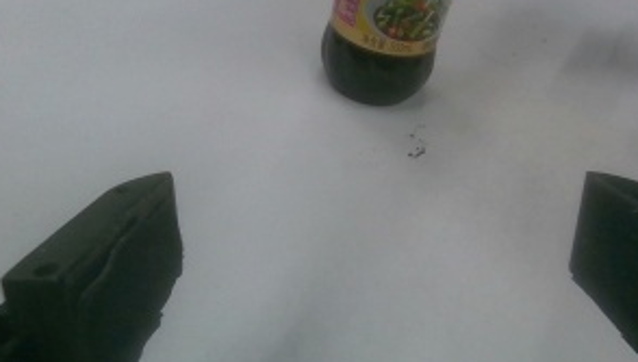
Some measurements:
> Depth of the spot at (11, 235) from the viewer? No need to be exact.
7 inches
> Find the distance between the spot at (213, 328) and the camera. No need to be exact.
6 inches
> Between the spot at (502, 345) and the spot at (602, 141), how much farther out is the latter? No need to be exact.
4 inches
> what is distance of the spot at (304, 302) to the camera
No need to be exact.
7 inches
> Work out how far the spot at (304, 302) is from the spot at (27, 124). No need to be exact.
6 inches
